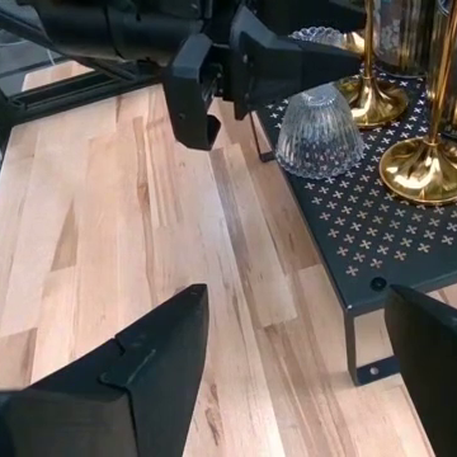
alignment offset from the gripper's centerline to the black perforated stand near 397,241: Right by 2.9 in; down by 1.7 in
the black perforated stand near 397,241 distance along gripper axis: 5.8 in
